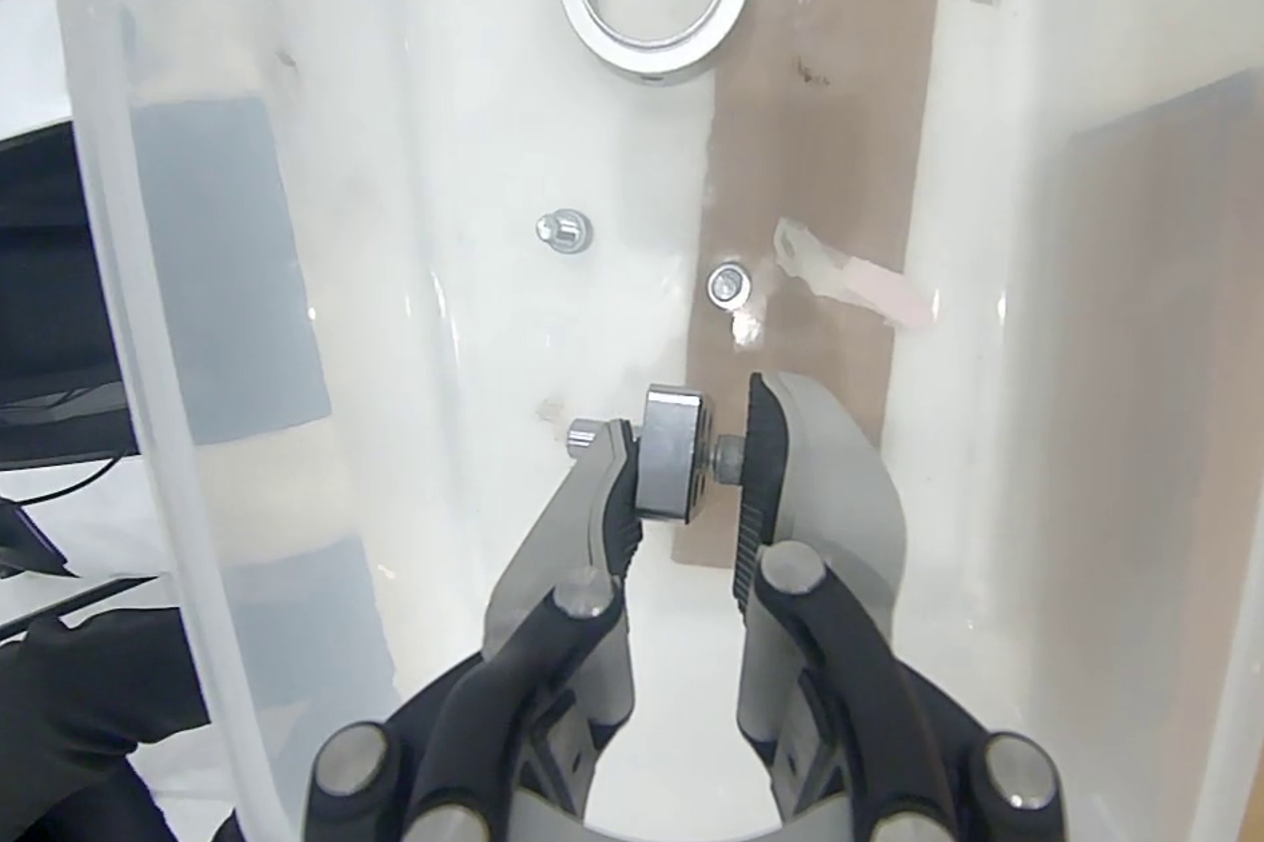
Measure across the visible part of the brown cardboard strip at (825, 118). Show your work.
Real size ≈ 5.6 cm
Edges: (716, 111), (921, 125)
Size in the image = √((921 − 716)² + (125 − 111)²) = 205 px
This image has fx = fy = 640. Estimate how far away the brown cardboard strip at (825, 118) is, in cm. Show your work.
Distance from the camera = focal length × real size / size in the image = 640 × 5.6 / 205 = 17.5 cm
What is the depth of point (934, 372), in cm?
18.9
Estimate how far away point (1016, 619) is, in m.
0.201
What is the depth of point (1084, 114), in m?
0.165
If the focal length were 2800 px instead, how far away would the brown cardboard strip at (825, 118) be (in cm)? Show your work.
Distance from the camera = focal length × real size / size in the image = 2800 × 5.6 / 205 = 76.5 cm
